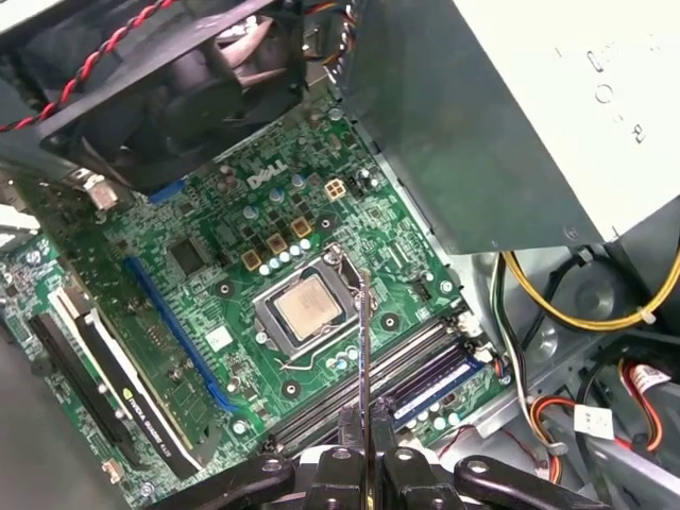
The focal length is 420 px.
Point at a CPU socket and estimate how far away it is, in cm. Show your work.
Pixel: (308, 310)
Opposite edges: (269, 337), (356, 279)
Apparent size = sqrt((356 - 269)^2 + (337 - 279)^2) = 105 px
Real size ≈ 6.5 cm
Distance from the camera = focal length * real size / apparent size = 420 * 6.5 / 105 = 26.0 cm
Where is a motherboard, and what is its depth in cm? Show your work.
Pixel: (185, 318)
Opposite edges: (34, 372), (432, 247)
Apparent size = sqrt((432 - 34)^2 + (372 - 247)^2) = 417 px
Real size ≈ 25.1 cm
Distance from the camera = focal length * real size / apparent size = 420 * 25.1 / 417 = 25.3 cm
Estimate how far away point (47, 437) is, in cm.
23.2
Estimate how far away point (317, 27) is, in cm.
22.2
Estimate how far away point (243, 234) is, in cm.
26.3
